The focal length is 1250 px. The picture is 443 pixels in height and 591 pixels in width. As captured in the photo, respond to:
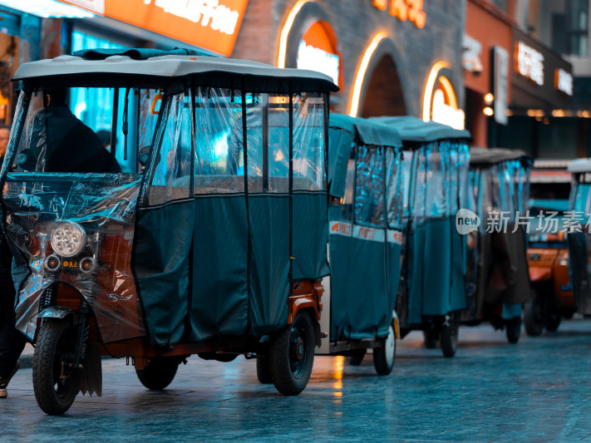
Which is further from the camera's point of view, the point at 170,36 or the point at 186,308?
the point at 170,36

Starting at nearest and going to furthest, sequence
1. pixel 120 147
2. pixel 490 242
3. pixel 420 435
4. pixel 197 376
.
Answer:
1. pixel 420 435
2. pixel 120 147
3. pixel 197 376
4. pixel 490 242

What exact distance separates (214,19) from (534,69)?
1911cm

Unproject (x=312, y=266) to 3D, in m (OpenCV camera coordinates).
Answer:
(0.14, 0.36, 9.89)

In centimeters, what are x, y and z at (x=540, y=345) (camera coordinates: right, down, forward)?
(318, 160, 1611)

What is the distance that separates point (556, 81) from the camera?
1478 inches

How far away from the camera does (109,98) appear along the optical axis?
30.2ft

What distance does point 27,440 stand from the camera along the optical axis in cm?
722

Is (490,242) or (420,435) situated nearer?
(420,435)

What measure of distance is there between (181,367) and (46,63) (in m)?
4.67

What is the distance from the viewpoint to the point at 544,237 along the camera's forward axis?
19027 millimetres

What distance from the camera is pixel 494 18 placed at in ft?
101

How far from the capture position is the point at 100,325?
821cm

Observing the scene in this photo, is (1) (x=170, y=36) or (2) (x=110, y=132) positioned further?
(1) (x=170, y=36)

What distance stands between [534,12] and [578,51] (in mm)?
8981

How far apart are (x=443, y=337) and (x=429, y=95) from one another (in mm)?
11866

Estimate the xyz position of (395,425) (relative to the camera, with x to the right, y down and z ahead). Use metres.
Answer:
(0.65, 1.33, 8.12)

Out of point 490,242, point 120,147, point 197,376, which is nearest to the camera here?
point 120,147

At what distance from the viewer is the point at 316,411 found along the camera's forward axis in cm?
886

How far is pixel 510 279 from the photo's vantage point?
15740 mm

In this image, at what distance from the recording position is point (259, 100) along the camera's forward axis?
9378 millimetres

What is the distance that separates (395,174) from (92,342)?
4572 millimetres

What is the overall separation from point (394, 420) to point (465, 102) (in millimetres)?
23200
